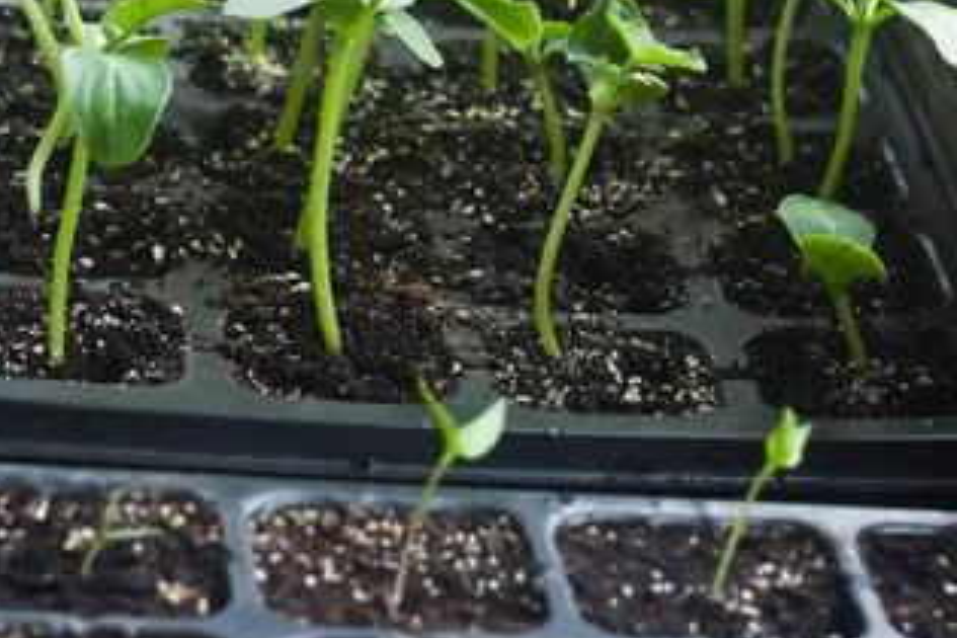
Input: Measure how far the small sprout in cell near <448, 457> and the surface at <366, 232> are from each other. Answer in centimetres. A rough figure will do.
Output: About 13 cm
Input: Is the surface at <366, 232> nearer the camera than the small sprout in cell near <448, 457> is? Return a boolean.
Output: False
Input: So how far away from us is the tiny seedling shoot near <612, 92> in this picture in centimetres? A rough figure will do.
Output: About 70 cm
